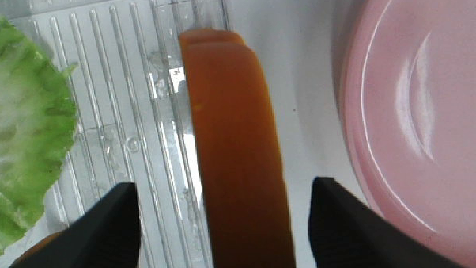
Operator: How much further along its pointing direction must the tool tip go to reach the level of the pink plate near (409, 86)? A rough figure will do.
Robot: About 10 centimetres along the axis.
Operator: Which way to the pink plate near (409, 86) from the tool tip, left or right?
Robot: From what I can see, right.
